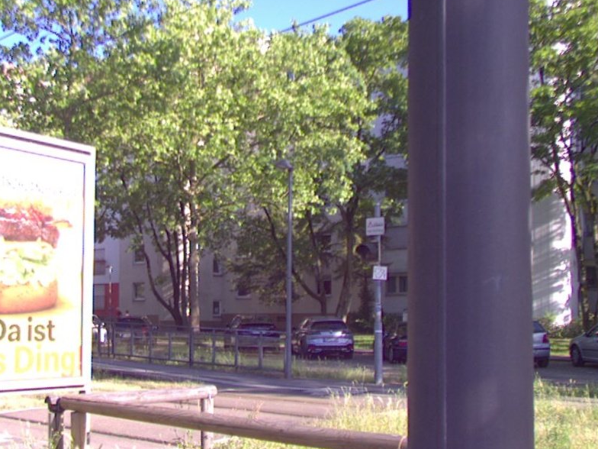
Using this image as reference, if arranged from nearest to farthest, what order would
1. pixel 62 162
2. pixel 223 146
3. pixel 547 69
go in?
pixel 547 69, pixel 62 162, pixel 223 146

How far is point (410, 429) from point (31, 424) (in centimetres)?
474

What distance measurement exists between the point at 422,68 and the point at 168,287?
49.3m

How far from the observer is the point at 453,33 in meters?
2.08

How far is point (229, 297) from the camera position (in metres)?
53.1

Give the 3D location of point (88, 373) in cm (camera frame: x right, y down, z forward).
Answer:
(-172, 117, 598)

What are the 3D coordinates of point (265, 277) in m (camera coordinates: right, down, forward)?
(-2.17, 3.19, 46.95)

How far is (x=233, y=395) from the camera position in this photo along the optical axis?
13424 millimetres

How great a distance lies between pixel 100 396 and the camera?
4891 mm

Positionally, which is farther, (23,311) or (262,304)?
(262,304)

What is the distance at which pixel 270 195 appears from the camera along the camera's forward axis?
34.3 m

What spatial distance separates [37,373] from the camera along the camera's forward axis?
220 inches

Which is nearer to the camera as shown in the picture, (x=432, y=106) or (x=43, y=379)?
(x=432, y=106)

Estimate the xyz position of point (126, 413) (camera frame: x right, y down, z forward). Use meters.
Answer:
(-2.44, 2.61, 10.45)

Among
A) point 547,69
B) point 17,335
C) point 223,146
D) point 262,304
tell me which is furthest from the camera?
point 262,304

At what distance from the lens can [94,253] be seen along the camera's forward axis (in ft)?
20.5

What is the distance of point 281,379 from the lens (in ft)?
52.9

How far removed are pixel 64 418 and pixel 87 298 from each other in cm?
434

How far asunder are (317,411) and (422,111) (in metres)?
9.31

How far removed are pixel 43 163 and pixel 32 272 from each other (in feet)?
2.82

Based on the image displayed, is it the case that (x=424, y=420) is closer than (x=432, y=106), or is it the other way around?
(x=432, y=106)

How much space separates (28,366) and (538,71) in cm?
456

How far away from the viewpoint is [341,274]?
4392cm
